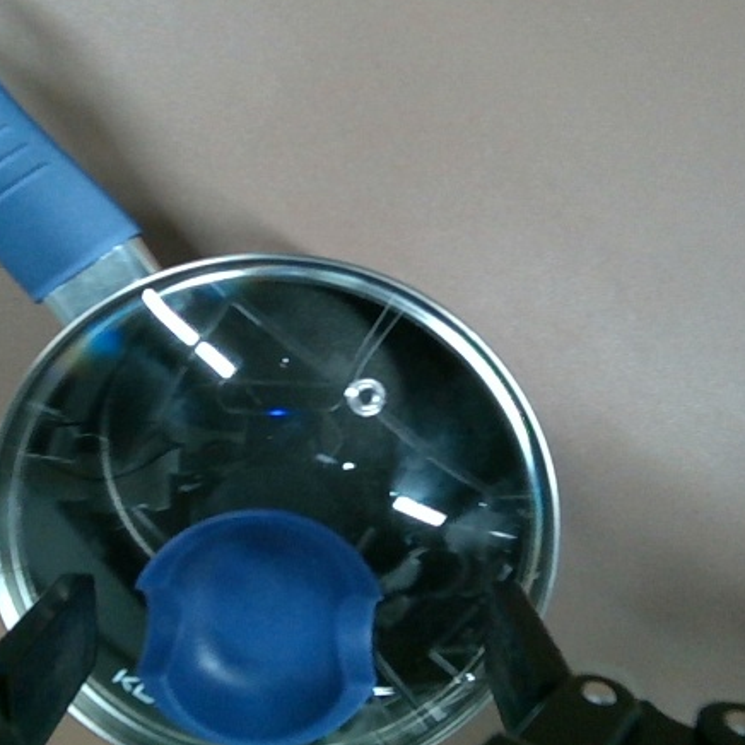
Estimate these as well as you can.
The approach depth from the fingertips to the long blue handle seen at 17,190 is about 2.0 cm.
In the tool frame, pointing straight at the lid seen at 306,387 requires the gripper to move up.
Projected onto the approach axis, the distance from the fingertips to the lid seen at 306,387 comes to 5.0 cm.
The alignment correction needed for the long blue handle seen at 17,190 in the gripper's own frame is 7.4 cm left and 10.8 cm up.
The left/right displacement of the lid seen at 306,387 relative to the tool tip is 0.2 cm right.
